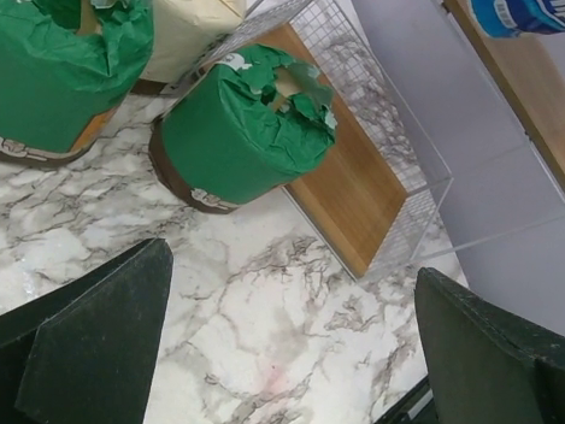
Which of these is closer to the viewer: pixel x=437, y=370 or pixel x=313, y=180?
Pixel x=437, y=370.
Distance, pixel x=437, y=370 to pixel x=378, y=217 in cm?
49.3 cm.
Check: pixel x=441, y=372 nearer than 20 cm to camera?
Yes.
Any idea how far pixel x=289, y=268 is from pixel x=181, y=358 in cm?
15.4 cm.
Tell me how far into the scene pixel x=289, y=268 sits, measured from the camera. (Unit: cm)
49.4 cm.
Say the depth of pixel x=16, y=100. (Unit: cm)
28.9 cm.
